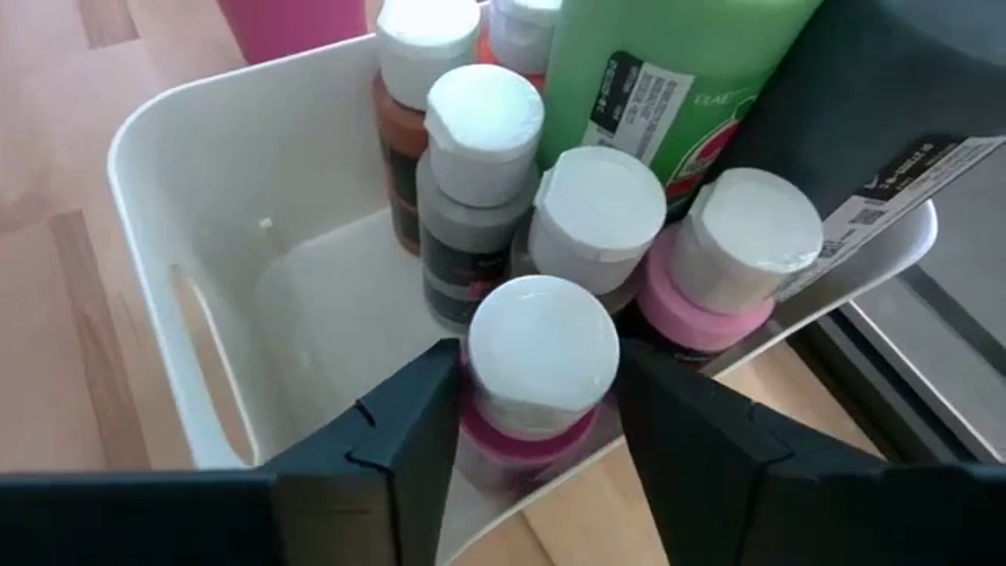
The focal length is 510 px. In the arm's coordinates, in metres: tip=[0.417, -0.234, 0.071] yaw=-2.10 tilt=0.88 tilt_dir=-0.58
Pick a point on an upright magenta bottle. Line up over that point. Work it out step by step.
Upright magenta bottle: at (538, 354)
Going straight down, the gripper lands at: (549, 365)
Offset right in the image: about -0.005 m
Offset up in the image: about -0.005 m (as if seen from straight overhead; perspective puts the point's pixel above the landing spot)
Image right, in the arm's axes = (cos(yaw), sin(yaw)) = (cos(-2.10), sin(-2.10)) = (-0.505, -0.863)
Image up, in the arm's axes = (-sin(yaw), cos(yaw)) = (0.863, -0.505)
Move = offset right * image right + offset up * image up = -0.005 * (-0.505, -0.863) + (-0.005) * (0.863, -0.505) = (-0.002, 0.007) m
Goal = tip + move = (0.417, -0.234) + (-0.002, 0.007) = (0.415, -0.227) m
Length of the move = sqrt((-0.002)^2 + 0.007^2) = 0.007 m
Lined up before moving (within 0.02 m)? 0.007 < 0.02, so yes
